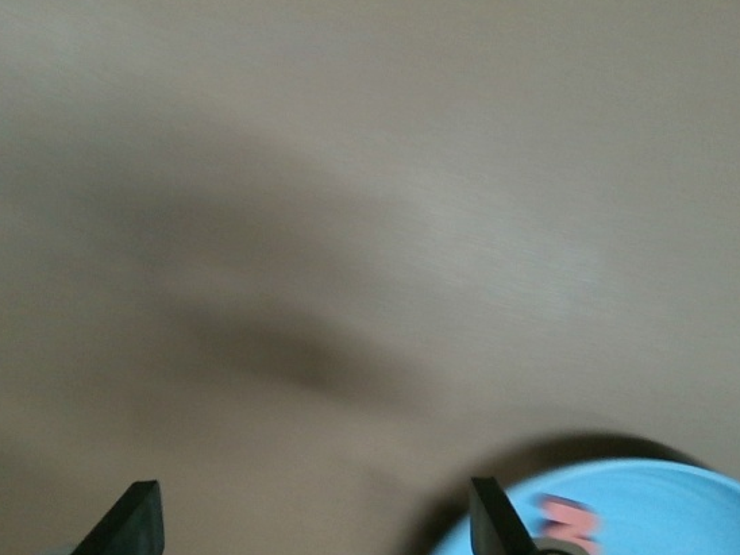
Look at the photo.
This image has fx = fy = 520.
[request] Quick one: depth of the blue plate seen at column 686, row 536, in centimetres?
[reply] 24 cm
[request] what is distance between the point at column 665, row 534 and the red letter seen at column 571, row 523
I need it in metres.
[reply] 0.05 m
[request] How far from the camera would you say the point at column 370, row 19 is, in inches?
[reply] 9 in
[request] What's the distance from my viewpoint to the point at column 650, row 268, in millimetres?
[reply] 236 mm
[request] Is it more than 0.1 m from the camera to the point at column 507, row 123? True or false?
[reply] true
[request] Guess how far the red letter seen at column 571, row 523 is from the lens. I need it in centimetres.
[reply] 24 cm
